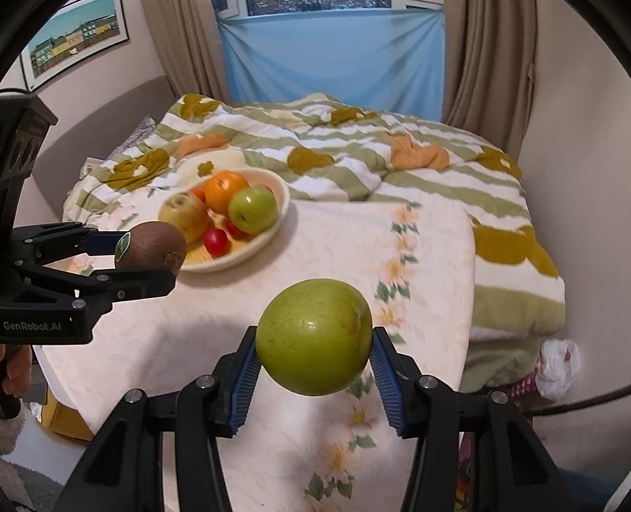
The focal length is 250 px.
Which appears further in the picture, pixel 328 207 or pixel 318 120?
pixel 318 120

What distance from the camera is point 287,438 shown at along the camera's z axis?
170 mm

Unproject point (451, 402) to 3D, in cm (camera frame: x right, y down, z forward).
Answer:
(4.2, 4.4, 5.9)

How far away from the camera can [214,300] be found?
0.867 ft

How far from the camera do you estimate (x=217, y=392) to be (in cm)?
6.9

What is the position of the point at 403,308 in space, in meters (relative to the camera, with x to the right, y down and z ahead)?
(0.088, 0.052, 0.238)

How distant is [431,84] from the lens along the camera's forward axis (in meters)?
1.043

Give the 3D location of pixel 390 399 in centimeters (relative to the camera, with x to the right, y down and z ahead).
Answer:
(2.6, 4.9, 7.3)

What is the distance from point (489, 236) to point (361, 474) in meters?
0.478

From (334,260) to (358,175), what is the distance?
0.425 metres

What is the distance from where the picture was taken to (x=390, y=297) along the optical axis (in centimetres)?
24.9

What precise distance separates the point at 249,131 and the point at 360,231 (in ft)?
2.699

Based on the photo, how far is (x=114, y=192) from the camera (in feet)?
2.680

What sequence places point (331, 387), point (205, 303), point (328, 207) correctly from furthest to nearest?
point (328, 207), point (205, 303), point (331, 387)

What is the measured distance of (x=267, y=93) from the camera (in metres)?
1.386

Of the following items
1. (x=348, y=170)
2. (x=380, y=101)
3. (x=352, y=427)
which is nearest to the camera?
(x=352, y=427)

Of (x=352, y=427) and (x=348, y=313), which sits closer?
(x=348, y=313)

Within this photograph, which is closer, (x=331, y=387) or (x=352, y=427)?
(x=331, y=387)

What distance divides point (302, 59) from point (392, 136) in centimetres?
89.2

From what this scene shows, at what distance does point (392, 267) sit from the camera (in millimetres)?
272

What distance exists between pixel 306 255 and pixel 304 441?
0.198 m

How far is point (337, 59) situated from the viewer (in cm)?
110.8

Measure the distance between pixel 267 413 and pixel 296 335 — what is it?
148 millimetres
